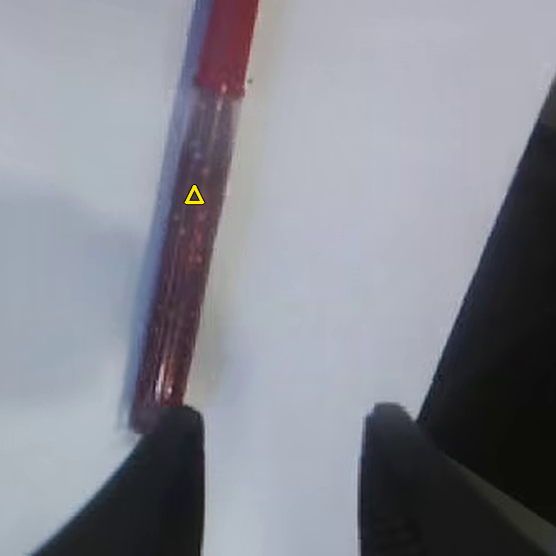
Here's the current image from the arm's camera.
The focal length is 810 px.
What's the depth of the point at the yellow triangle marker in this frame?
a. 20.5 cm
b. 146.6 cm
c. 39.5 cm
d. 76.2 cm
a
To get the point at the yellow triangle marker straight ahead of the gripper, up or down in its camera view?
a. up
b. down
a
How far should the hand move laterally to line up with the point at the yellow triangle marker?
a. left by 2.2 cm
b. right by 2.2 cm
a
